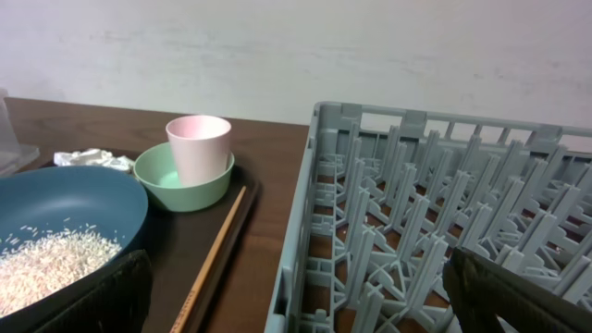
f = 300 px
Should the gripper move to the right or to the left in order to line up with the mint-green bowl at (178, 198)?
left
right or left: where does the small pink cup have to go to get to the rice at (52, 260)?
left
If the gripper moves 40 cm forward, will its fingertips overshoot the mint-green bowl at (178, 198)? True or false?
true
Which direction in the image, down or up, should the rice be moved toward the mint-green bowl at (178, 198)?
up
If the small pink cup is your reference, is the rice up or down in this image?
down
